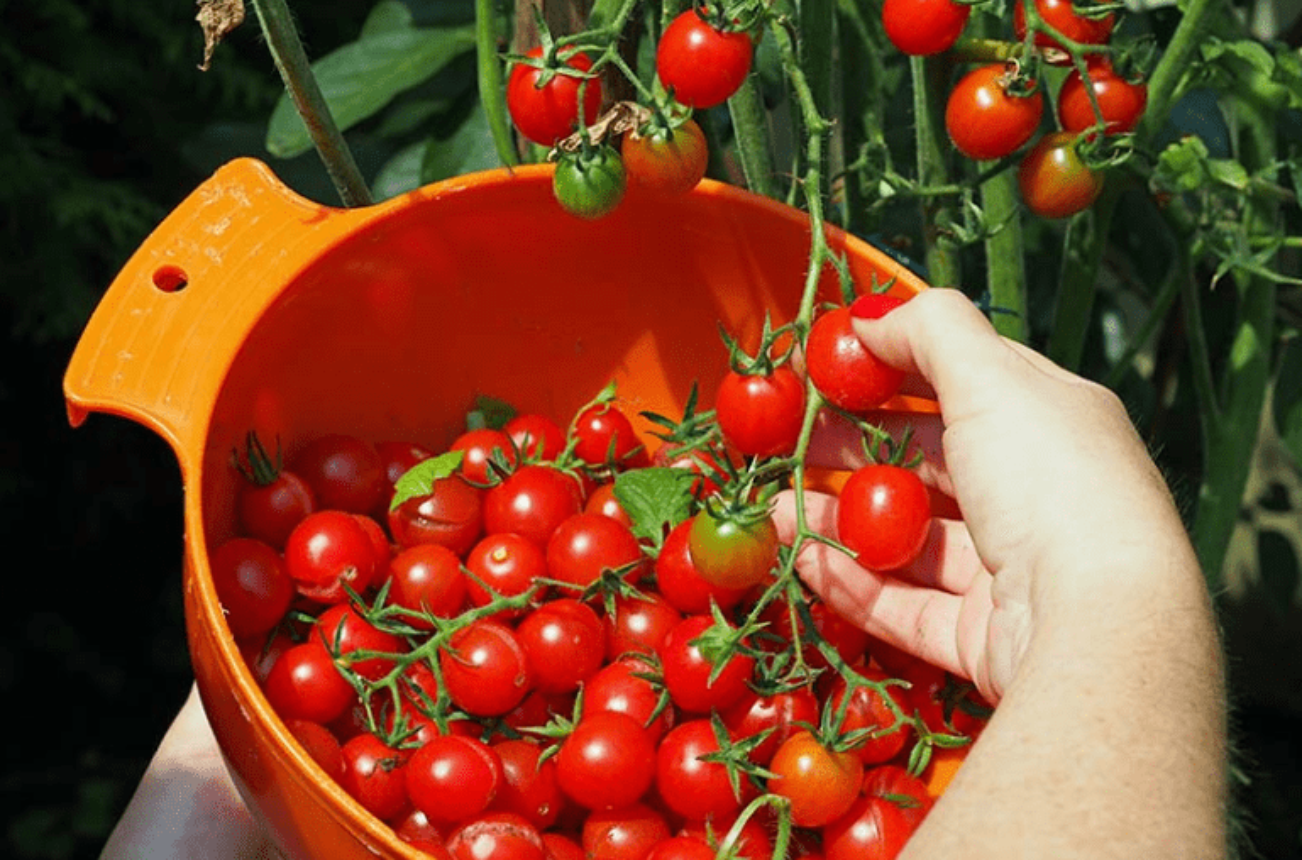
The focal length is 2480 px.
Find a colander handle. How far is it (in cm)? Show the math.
Position in the image: (197, 298)
Endpoints: (78, 424), (288, 190)
Apparent size = √((288 - 78)² + (424 - 190)²) = 314 px
Real size ≈ 8.5 cm
Distance = focal length · real size / apparent size = 2480 · 8.5 / 314 = 67.1 cm
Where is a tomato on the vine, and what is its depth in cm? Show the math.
Position in the image: (849, 363)
Endpoints: (820, 314), (874, 408)
Apparent size = √((874 - 820)² + (408 - 314)²) = 108 px
Real size ≈ 2.8 cm
Distance = focal length · real size / apparent size = 2480 · 2.8 / 108 = 64.3 cm
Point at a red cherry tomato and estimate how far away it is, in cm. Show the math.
Position in the image: (884, 515)
Endpoints: (882, 464), (884, 569)
Apparent size = √((884 - 882)² + (569 - 464)²) = 105 px
Real size ≈ 2.8 cm
Distance = focal length · real size / apparent size = 2480 · 2.8 / 105 = 66.1 cm
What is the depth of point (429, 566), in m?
0.72
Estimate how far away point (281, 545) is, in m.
0.71
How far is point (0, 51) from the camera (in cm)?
90.8
